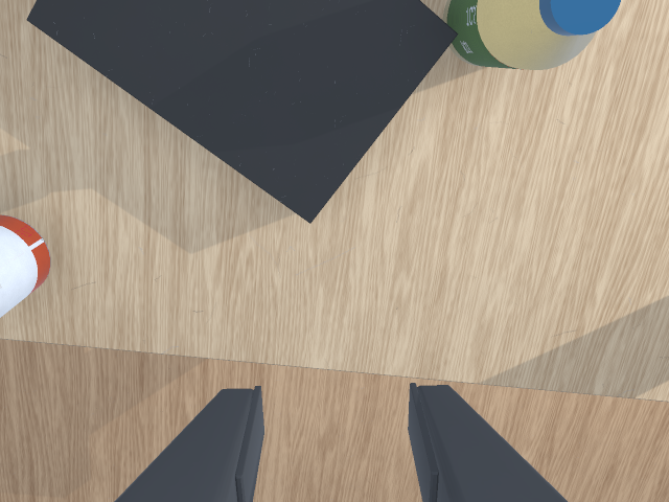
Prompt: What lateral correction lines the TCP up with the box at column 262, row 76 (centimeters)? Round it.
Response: Left 4 cm

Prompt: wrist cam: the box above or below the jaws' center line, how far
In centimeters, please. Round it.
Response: Up 5 cm

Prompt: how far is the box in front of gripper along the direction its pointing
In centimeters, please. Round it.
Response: 27 cm

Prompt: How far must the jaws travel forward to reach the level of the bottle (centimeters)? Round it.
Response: 19 cm

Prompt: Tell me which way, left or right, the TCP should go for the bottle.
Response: Right

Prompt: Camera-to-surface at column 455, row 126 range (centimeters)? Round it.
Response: 39 cm

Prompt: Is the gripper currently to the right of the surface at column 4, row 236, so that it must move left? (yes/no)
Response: Yes

